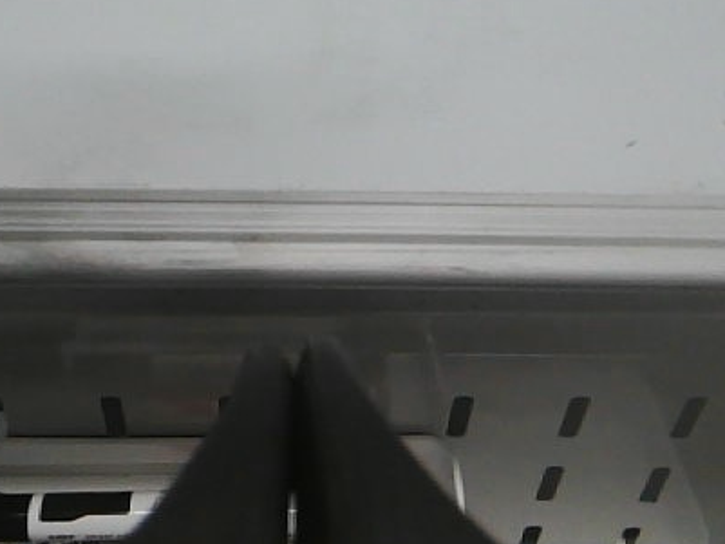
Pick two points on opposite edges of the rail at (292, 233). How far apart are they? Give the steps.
Physical size ≈ 1.8 cm
Endpoints: (292, 277), (293, 194)
Size in the image = √((293 - 292)² + (277 - 194)²) = 83 px
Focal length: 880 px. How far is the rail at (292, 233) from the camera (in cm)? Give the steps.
Depth = focal length · physical size / size in the image = 880 · 1.8 / 83 = 19.1 cm
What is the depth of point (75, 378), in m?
0.30
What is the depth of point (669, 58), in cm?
19.7
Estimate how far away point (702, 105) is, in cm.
19.7
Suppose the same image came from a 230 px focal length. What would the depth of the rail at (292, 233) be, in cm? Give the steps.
Depth = focal length · physical size / size in the image = 230 · 1.8 / 83 = 5.0 cm
